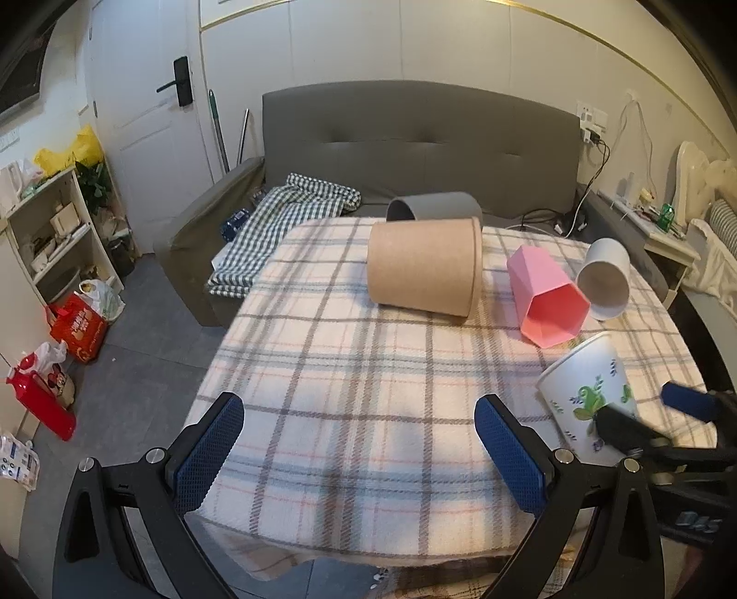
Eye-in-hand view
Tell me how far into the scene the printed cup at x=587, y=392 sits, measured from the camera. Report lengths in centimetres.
About 12 cm from the camera.
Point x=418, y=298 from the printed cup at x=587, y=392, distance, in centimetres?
About 14 cm, straight-line.
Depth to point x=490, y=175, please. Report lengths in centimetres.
I'd estimate 78 cm.
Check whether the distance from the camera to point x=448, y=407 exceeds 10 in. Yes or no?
No
